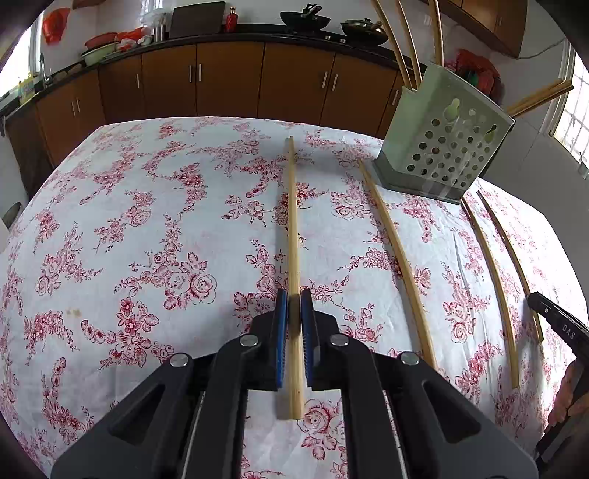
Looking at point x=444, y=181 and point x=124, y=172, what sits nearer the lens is point x=124, y=172.
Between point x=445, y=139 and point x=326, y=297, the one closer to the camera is point x=326, y=297.
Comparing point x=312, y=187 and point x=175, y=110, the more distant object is point x=175, y=110.
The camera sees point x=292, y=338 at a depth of 114 mm.
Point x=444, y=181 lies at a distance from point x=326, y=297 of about 200 mm.
